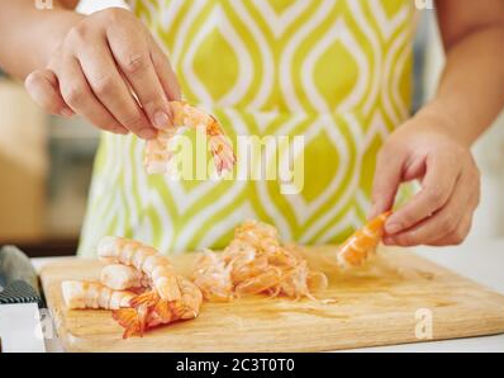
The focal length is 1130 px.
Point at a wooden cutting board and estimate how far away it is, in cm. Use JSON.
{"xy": [303, 322], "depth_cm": 83.7}
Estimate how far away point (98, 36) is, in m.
0.799
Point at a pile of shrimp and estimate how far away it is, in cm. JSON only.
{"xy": [136, 288], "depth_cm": 88.2}
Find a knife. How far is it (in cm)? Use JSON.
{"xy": [18, 303], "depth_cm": 85.4}
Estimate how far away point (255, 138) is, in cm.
104.3
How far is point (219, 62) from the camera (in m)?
1.047
